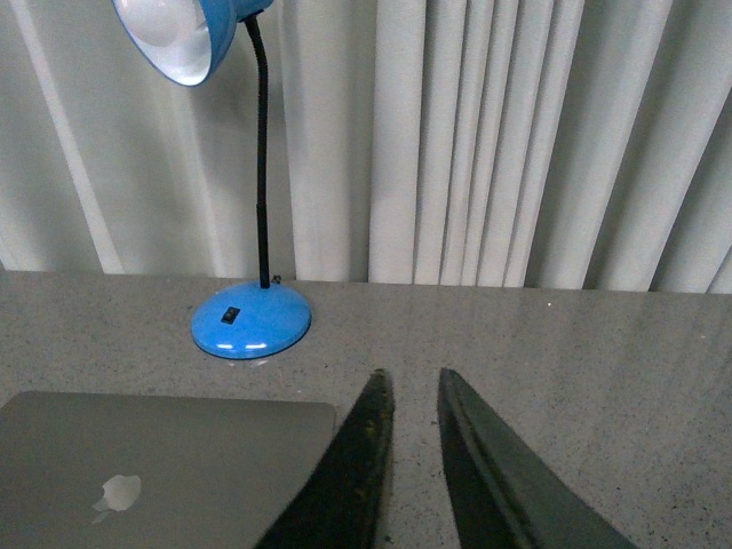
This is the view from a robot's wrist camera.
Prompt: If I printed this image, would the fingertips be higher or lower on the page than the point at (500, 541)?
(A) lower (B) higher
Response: B

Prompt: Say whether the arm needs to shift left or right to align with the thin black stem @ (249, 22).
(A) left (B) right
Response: A

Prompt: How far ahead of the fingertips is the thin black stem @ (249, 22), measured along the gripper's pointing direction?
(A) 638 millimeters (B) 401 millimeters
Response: B

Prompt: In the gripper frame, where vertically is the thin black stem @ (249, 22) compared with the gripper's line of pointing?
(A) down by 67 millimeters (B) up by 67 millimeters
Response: B

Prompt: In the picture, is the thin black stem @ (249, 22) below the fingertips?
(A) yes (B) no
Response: B

